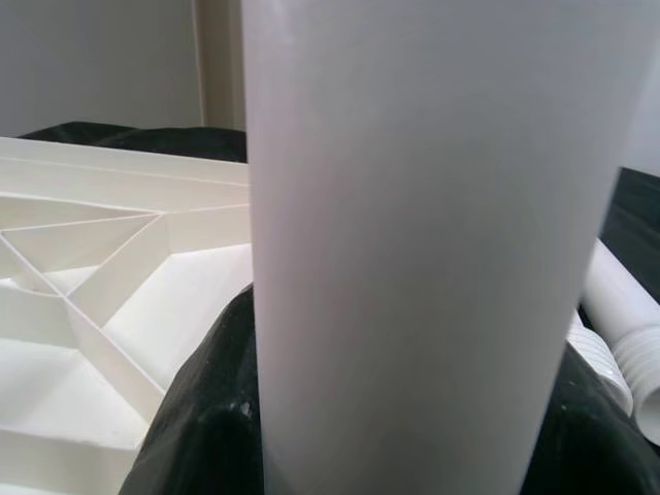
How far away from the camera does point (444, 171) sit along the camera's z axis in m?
0.046

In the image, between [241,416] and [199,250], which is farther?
[199,250]

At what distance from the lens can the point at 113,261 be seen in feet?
0.797

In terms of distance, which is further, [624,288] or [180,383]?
[624,288]

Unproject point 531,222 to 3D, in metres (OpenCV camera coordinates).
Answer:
(0.024, -0.002, 0.049)

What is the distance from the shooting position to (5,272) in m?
0.244

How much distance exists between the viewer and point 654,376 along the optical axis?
0.597 ft

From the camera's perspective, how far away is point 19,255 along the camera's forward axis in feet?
0.800

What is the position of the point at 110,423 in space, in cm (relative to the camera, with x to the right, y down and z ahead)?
(-8.7, 7.3, 16.4)

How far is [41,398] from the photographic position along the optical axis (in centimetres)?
17.3

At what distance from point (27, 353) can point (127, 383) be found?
2.45 inches

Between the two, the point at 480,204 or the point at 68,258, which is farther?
the point at 68,258

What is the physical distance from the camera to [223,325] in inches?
2.67

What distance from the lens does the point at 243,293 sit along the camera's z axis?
7.6cm

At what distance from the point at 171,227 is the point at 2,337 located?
12.0 centimetres

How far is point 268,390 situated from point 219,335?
0.013 meters

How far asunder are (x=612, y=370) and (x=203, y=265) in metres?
0.240
